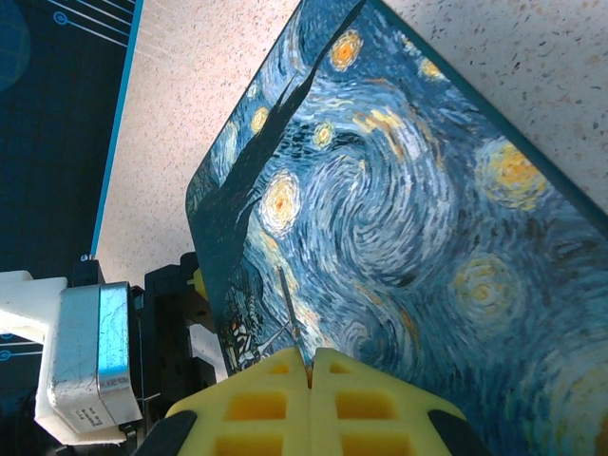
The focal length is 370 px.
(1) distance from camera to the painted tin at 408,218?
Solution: Roughly 9.4 cm.
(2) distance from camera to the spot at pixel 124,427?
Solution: Roughly 16.1 cm.
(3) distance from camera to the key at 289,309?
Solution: Roughly 12.3 cm.
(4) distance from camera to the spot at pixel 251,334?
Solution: Roughly 13.7 cm.
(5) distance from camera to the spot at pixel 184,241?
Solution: Roughly 35.4 cm.
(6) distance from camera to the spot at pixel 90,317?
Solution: Roughly 12.3 cm.
